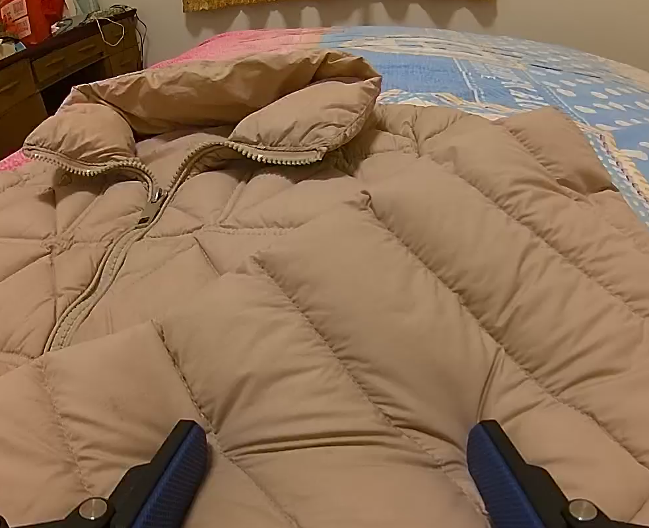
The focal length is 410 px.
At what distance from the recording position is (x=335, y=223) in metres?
0.14

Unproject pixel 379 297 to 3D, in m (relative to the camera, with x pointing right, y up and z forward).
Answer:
(0.016, -0.010, 0.118)

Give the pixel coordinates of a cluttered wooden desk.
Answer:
(21, 87)

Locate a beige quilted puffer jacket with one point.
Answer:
[212,285]

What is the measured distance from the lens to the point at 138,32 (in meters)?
1.85

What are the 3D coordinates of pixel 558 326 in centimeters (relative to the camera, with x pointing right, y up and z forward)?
(6.7, -1.6, 10.2)

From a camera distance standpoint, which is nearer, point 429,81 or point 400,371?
point 400,371

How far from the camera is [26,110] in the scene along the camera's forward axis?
1.21 m

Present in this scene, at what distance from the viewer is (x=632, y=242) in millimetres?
125

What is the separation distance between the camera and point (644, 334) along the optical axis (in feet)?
0.32

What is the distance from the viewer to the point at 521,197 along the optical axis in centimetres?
14.0

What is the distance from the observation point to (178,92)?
0.952 ft

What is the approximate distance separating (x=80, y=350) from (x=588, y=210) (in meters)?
0.19

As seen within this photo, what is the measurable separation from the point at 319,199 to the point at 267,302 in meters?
0.09

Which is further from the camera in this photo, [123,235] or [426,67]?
[426,67]

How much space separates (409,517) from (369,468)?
0.02 meters

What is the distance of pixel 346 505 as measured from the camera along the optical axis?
0.257 ft

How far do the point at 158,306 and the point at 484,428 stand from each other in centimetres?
12.2

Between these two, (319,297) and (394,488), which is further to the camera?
(319,297)
